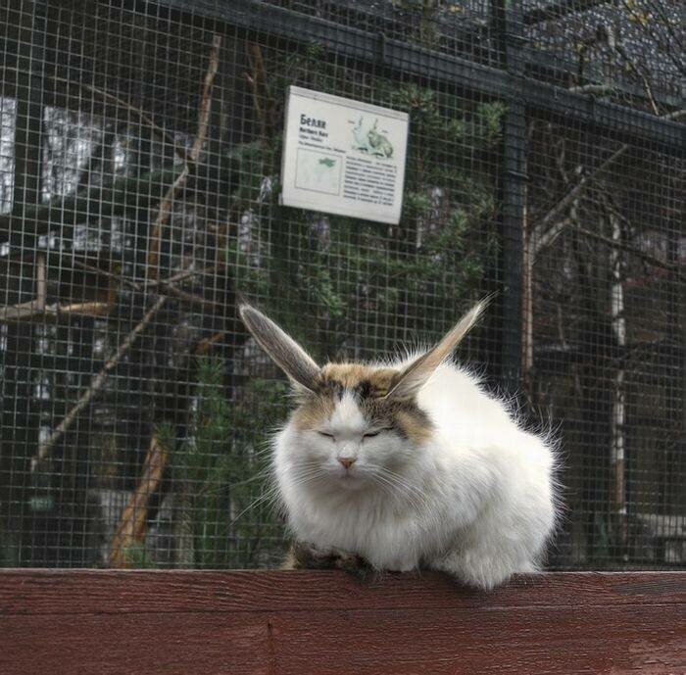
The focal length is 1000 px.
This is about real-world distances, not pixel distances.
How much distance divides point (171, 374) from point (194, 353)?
10cm

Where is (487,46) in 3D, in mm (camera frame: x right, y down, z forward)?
(486, -979, 3377)

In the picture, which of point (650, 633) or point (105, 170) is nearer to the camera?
point (650, 633)

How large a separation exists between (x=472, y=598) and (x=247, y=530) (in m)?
1.70

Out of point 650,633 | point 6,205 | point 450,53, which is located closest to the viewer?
point 650,633

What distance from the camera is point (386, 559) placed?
4.39 feet

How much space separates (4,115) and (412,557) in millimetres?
1914

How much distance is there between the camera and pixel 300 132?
3.04 m

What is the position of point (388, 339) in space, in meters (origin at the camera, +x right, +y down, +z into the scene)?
(0.14, 0.01, 3.17)

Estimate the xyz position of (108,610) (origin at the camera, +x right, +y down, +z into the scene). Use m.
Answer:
(-0.23, 0.27, 0.98)

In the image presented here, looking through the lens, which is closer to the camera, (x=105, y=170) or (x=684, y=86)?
(x=105, y=170)

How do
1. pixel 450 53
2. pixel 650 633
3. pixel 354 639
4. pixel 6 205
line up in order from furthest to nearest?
pixel 450 53
pixel 6 205
pixel 650 633
pixel 354 639

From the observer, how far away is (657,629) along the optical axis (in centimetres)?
147

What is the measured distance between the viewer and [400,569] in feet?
4.41

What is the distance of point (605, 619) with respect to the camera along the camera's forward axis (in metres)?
1.43

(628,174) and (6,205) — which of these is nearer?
(6,205)

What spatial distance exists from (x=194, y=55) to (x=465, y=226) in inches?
39.9

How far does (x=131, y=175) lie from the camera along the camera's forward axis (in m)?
2.93

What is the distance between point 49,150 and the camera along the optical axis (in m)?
2.79

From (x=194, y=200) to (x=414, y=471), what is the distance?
1874mm

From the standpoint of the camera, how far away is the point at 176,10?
2.87m

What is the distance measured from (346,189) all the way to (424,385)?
68.3 inches

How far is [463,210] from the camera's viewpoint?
131 inches
